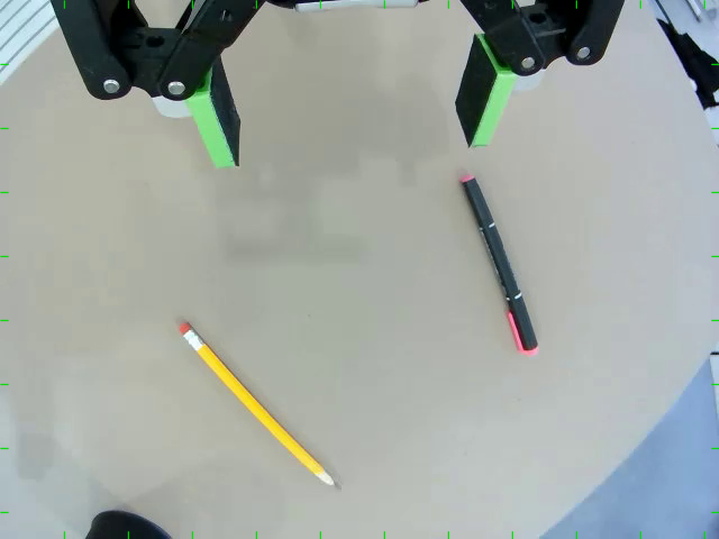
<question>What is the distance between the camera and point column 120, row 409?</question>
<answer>24 centimeters.</answer>
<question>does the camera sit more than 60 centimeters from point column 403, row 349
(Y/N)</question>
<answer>N.</answer>
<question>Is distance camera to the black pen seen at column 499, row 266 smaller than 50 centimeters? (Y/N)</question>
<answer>Y.</answer>
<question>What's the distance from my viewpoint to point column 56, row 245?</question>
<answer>22 centimeters.</answer>
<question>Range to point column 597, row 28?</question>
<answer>7 centimeters.</answer>
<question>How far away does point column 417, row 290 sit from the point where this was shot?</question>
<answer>26 centimeters.</answer>
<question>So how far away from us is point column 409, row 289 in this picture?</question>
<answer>26 centimeters.</answer>
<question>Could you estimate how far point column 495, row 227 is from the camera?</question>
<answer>27 centimeters.</answer>
